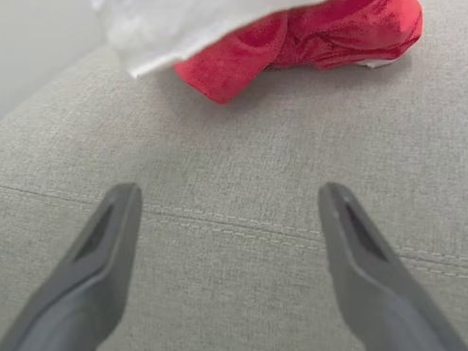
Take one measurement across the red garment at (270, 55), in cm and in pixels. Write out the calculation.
True size ≈ 17.0 cm
Opposite edges: (186, 82), (420, 9)
Size in the image = √((420 − 186)² + (82 − 9)²) = 245 px
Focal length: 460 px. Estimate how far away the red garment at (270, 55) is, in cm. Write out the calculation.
Distance from the camera = focal length × true size / size in the image = 460 × 17.0 / 245 = 31.9 cm
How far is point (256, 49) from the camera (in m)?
0.305
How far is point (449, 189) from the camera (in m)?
0.248
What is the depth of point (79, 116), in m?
0.343
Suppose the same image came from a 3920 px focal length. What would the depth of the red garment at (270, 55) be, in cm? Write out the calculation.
Distance from the camera = focal length × true size / size in the image = 3920 × 17.0 / 245 = 272.0 cm
